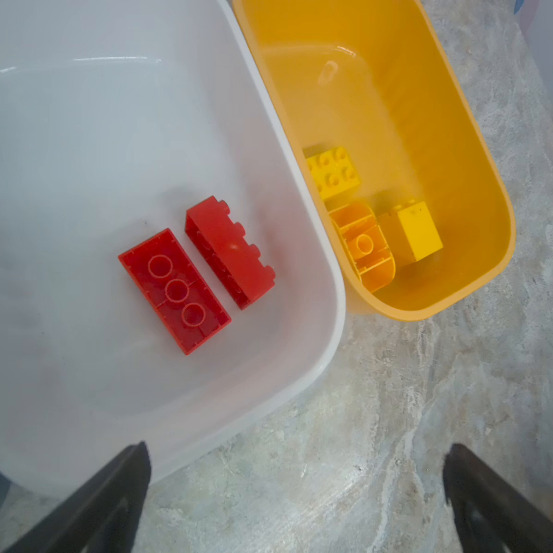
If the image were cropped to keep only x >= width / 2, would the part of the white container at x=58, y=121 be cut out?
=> yes
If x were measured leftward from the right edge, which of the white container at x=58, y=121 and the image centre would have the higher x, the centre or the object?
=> the object
